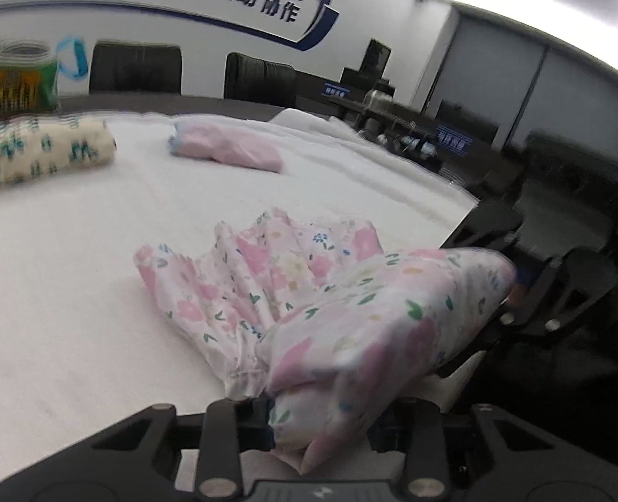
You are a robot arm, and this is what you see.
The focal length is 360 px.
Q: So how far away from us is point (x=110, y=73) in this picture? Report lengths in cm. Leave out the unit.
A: 132.0
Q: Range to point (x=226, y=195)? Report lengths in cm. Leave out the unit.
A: 37.9
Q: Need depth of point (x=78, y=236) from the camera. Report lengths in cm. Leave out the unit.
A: 23.5
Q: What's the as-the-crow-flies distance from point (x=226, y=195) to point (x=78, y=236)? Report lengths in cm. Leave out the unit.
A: 17.5
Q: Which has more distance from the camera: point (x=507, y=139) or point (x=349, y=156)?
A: point (x=507, y=139)
